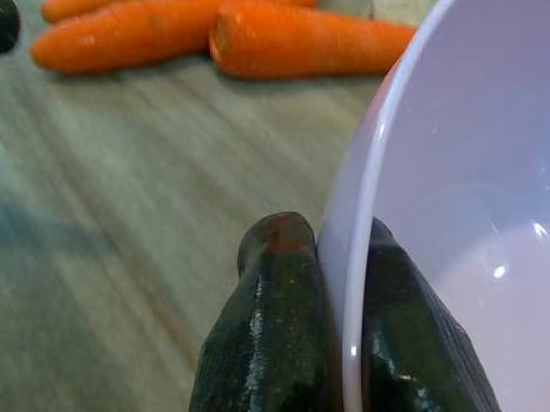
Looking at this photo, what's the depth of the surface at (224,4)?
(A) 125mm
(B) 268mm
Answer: (B)
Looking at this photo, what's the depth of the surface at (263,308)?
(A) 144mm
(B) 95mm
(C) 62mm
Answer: (C)
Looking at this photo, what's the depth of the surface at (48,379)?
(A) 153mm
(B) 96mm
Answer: (A)
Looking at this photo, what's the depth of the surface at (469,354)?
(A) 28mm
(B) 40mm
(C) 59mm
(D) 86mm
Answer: (C)
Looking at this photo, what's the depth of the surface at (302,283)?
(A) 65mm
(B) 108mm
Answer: (A)
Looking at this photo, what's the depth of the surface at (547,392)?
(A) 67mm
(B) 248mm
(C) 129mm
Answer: (C)
